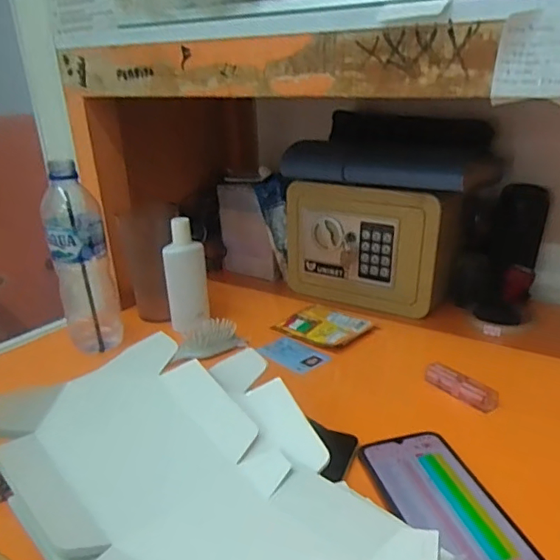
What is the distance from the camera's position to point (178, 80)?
1.951 ft

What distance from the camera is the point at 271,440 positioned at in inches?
16.58

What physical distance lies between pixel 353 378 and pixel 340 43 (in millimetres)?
322

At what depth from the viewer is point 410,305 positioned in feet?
2.35

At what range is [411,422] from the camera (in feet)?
1.63

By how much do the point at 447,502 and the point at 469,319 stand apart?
345 millimetres

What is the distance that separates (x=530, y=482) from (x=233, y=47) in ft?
1.57

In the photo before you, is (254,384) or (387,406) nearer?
(254,384)

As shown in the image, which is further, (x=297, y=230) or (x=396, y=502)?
(x=297, y=230)

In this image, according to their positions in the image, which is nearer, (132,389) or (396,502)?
(396,502)

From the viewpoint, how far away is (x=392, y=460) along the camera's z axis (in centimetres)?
43.4

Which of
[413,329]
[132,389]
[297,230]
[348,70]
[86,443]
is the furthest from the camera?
[297,230]

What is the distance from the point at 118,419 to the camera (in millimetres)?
408

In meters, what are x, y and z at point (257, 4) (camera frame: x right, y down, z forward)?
(-0.021, -0.272, 0.581)

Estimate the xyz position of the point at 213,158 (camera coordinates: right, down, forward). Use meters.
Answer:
(-0.107, -0.191, 0.904)

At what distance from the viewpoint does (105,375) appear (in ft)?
1.43

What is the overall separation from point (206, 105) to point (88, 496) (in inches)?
25.76

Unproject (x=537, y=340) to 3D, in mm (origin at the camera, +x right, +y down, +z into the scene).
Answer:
(317, 76, 638)

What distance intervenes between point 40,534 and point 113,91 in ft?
1.66

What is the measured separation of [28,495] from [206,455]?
0.13m

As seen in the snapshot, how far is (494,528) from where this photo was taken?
36.3 cm

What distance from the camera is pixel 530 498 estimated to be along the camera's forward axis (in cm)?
39.5

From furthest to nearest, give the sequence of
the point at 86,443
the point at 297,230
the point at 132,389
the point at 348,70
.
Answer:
the point at 297,230 → the point at 348,70 → the point at 132,389 → the point at 86,443
